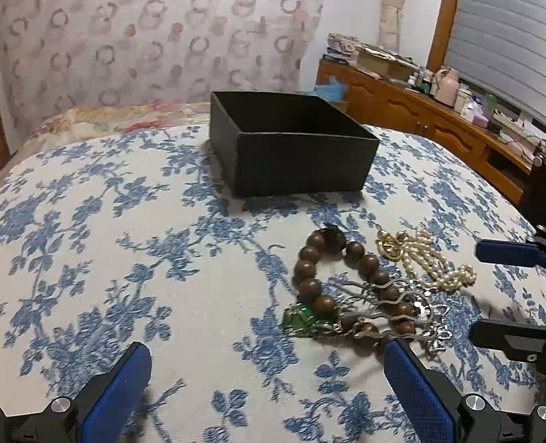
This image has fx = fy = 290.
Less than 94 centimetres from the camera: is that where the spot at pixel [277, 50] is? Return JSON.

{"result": false}

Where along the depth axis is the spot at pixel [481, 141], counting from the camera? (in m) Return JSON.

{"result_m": 1.088}

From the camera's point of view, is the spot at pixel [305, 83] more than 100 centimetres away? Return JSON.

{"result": true}

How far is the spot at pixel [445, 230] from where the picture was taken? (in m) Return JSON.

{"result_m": 0.252}

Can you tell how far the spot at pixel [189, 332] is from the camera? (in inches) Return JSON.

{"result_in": 5.4}

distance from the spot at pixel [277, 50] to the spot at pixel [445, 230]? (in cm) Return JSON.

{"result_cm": 213.0}

